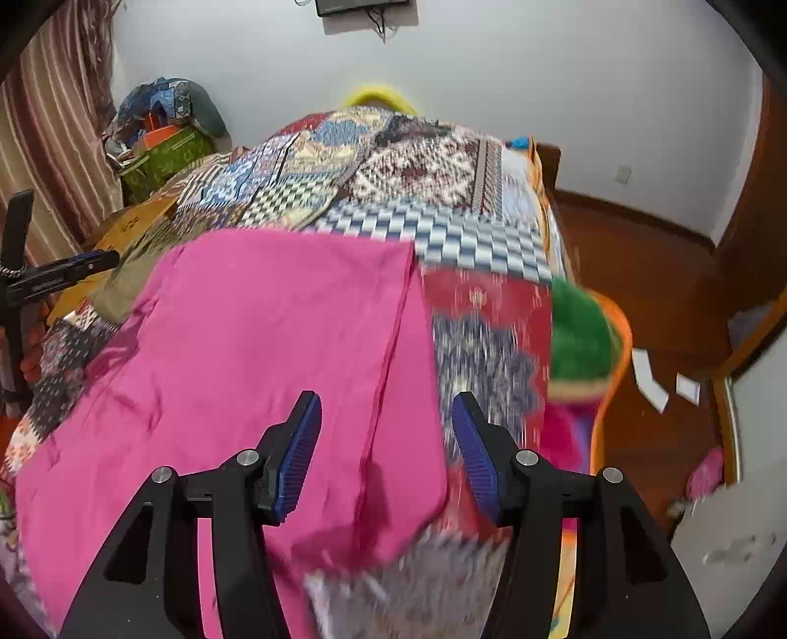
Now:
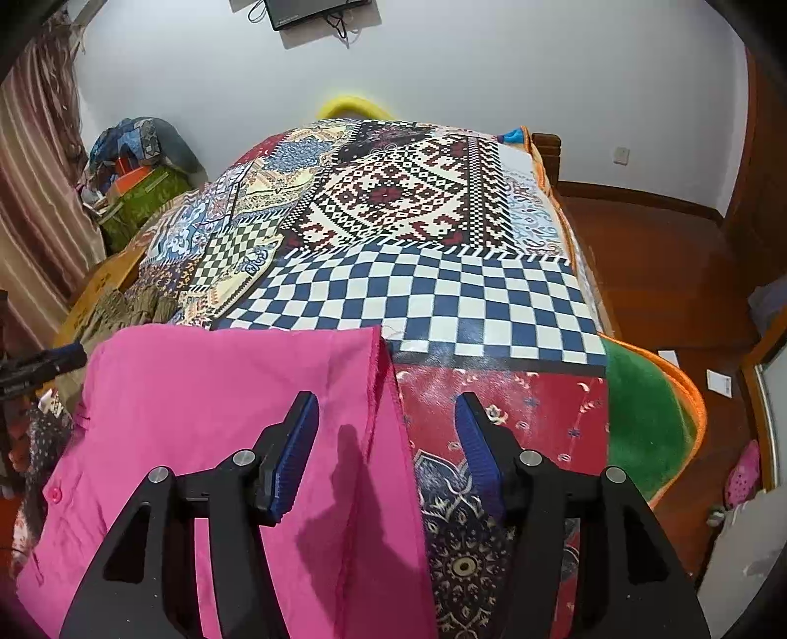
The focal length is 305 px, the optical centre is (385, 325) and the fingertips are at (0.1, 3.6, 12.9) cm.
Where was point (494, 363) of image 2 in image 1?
[480, 271]
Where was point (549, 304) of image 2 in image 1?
[518, 247]
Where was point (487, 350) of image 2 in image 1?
[476, 265]
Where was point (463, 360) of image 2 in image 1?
[461, 266]
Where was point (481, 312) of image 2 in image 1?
[474, 245]
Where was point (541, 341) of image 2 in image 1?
[509, 266]
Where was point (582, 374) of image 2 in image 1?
[535, 285]
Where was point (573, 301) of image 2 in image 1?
[535, 249]
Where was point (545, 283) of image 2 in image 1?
[518, 237]
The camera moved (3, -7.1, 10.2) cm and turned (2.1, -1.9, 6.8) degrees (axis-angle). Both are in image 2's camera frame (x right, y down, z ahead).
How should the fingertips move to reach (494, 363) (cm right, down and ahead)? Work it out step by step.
Same point in image 1: (480, 271)
Lens distortion: too large to triangulate
Depth ≈ 16.3 cm
Right of the camera ≈ 6.1 cm
Down from the camera ≈ 2.1 cm
From the fingertips = (right, down, depth) - fingertips = (6.1, 2.1, 16.3) - (0.1, 3.6, 12.9) = (6.0, -1.5, 3.4) cm
If I closed now, would that point be between the fingertips? no
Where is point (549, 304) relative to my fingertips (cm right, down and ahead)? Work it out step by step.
Same point in image 1: (518, 247)
Lens distortion: too large to triangulate
Depth ≈ 18.2 cm
Right of the camera ≈ 11.0 cm
Down from the camera ≈ -1.4 cm
From the fingertips = (right, down, depth) - fingertips = (11.0, -1.4, 18.2) - (0.1, 3.6, 12.9) = (10.9, -5.0, 5.3) cm
If I closed now, would that point be between the fingertips? no
